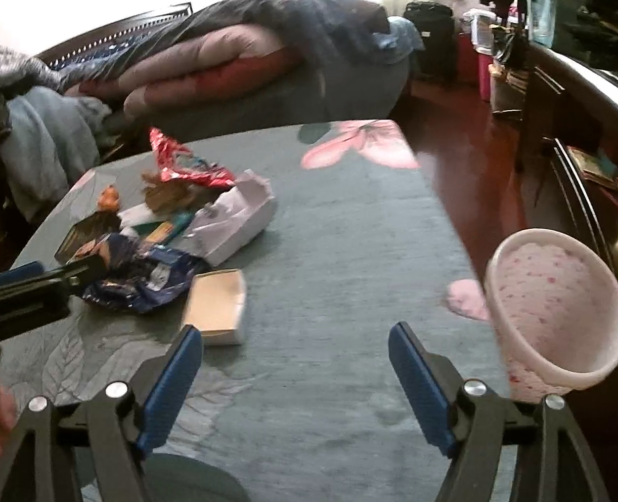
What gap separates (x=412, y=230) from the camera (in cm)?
24.1

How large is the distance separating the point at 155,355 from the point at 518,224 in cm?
121.5

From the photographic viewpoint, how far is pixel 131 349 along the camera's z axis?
190 mm

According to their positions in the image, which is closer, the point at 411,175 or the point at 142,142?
the point at 411,175

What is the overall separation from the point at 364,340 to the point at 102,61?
1267 millimetres

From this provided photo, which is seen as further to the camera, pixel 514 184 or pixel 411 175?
pixel 514 184

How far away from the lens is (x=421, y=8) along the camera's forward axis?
182.9 cm

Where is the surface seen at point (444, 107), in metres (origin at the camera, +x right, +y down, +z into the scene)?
(0.960, -0.999, 1.807)

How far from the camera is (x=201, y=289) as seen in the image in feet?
0.657

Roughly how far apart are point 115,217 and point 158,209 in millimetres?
48

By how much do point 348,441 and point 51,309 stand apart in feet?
0.563

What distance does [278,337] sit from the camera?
188 mm

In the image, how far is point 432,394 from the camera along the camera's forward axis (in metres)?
0.074

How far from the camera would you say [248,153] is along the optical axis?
382 millimetres

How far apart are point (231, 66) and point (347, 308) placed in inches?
22.67

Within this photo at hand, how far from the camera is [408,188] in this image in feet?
0.933

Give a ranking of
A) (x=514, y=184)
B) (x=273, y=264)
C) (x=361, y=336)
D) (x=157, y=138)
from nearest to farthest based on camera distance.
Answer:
(x=361, y=336) → (x=273, y=264) → (x=157, y=138) → (x=514, y=184)

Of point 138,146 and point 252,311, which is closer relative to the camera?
point 252,311

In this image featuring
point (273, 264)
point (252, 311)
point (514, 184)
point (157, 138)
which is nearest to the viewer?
point (252, 311)

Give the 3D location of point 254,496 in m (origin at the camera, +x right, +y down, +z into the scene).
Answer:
(-0.027, 0.128, 0.118)

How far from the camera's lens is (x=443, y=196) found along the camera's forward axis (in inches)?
44.54

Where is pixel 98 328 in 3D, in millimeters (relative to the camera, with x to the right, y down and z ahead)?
(-176, 66, 205)

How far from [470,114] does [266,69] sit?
5.756 ft
